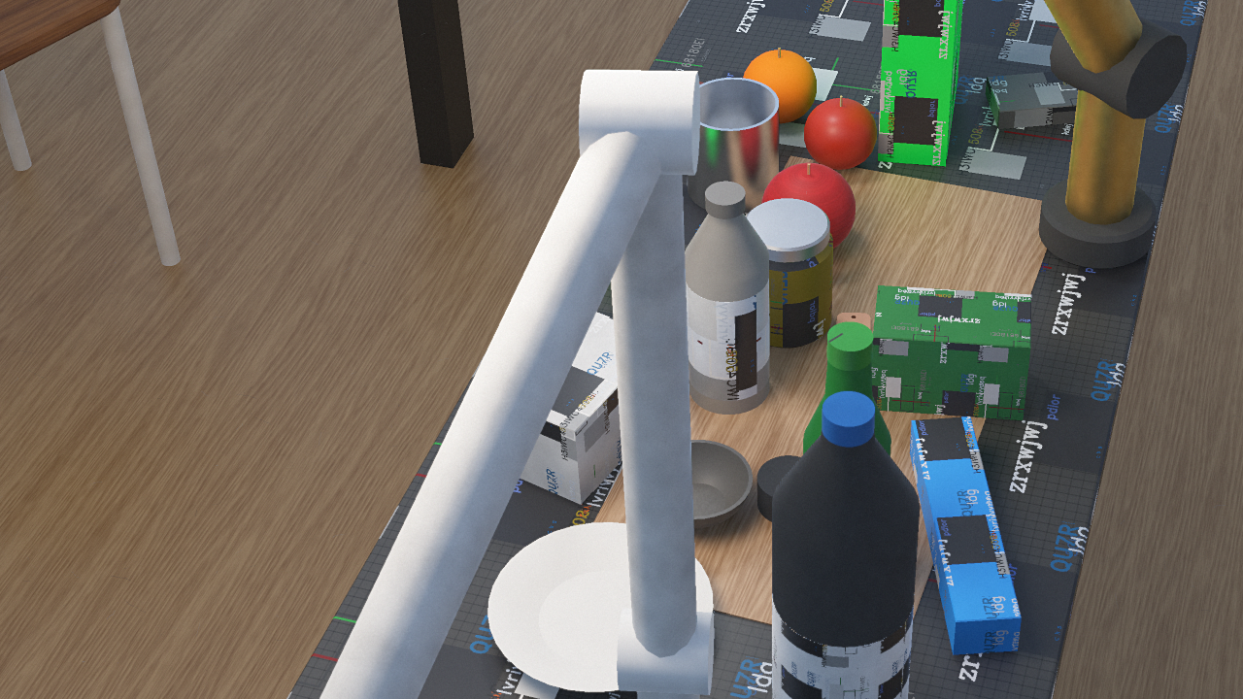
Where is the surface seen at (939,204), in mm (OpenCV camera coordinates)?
(283, -129, 1809)

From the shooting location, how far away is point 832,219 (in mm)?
1716

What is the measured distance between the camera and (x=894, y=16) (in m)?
1.76

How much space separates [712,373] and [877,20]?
1.982 ft

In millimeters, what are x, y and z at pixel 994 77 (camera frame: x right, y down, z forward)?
(354, -258, 1922)

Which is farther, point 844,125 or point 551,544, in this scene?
point 844,125

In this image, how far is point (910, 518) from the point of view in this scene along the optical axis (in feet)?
3.91

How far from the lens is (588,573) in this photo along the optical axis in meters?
1.49

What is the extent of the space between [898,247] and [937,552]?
38.8 centimetres

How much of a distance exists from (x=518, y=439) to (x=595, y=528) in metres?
0.55

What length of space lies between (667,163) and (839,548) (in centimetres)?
28.3

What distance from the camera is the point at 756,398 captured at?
1.61 metres

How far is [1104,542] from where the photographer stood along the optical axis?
247.7 centimetres

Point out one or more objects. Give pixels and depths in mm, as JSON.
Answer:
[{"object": "plate", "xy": [569, 606], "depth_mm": 1465}, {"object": "bottle", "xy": [727, 307], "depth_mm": 1542}]

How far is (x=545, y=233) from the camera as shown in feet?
3.29

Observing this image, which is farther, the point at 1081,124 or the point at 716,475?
the point at 1081,124

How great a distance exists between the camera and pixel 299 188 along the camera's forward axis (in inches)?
122.71

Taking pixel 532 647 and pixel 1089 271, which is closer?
pixel 532 647
